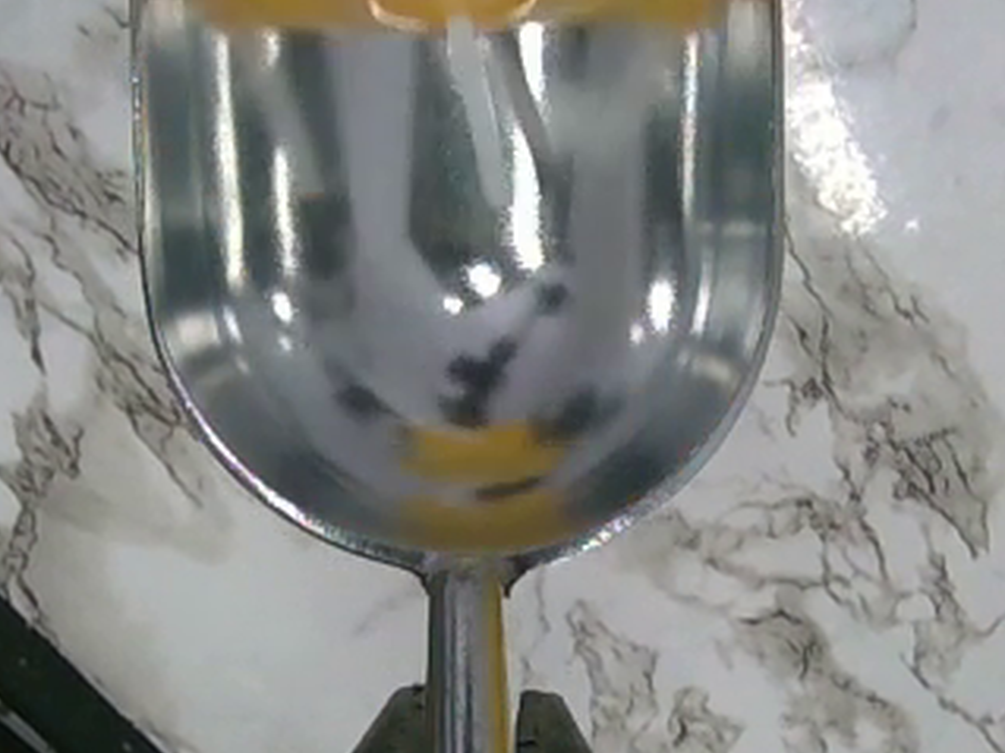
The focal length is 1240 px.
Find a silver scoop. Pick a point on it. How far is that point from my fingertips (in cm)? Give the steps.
Where the fingertips would meet: at (483, 715), depth ≈ 14.9 cm
Silver scoop: at (458, 259), depth ≈ 11.0 cm
Ahead = object depth − fingertip depth = 11.0 − 14.9 = -3.9 cm
Right of the fingertips ≈ -0.1 cm
Down from the fingertips ≈ -4.5 cm
Total distance = √(ahead² + right² + down²) = √((-3.9)² + (-0.1)² + (-4.5)²) = 6.0 cm
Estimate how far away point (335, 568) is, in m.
0.293
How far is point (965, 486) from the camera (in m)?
0.293
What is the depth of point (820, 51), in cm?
23.3
